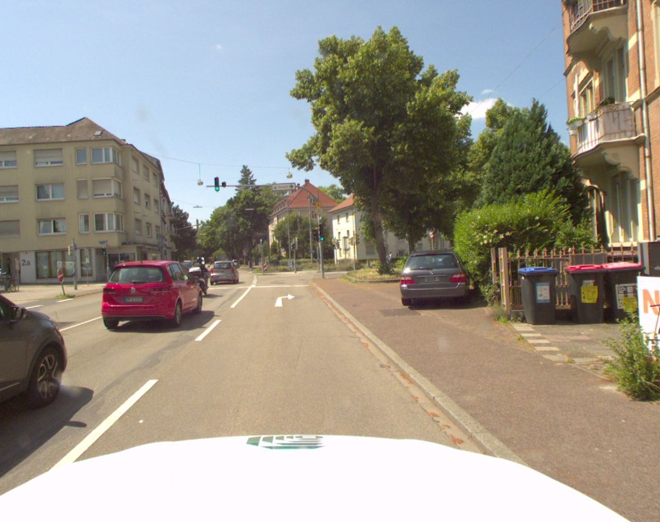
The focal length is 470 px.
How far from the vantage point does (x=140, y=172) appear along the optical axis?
4491 cm

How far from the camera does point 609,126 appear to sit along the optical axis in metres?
12.8

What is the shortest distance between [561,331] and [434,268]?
422 cm

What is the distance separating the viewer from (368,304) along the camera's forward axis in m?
14.3

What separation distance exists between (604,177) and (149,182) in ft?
145

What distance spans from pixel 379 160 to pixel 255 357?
17977 millimetres

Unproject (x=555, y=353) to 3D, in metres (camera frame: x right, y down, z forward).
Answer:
(2.98, 1.22, 6.73)

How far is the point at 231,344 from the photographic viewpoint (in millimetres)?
8549

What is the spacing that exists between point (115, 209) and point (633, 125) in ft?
121

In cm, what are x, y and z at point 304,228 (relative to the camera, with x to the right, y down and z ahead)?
(-442, -514, 7427)

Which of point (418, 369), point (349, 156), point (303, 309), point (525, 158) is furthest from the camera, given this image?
point (349, 156)

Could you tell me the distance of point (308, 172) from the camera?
24.7 metres

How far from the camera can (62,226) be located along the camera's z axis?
126 feet

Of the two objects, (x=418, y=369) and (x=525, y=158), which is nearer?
(x=418, y=369)

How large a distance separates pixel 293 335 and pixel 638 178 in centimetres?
964

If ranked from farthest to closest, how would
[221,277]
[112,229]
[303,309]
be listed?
[112,229] > [221,277] > [303,309]

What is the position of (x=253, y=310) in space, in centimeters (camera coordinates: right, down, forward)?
(-242, 149, 1424)

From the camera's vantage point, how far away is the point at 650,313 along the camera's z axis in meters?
4.91

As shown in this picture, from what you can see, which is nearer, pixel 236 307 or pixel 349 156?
pixel 236 307

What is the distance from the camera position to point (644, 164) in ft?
40.4

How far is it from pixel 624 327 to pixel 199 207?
63.3 m

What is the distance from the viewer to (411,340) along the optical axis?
8347mm

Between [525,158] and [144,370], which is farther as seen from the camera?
[525,158]
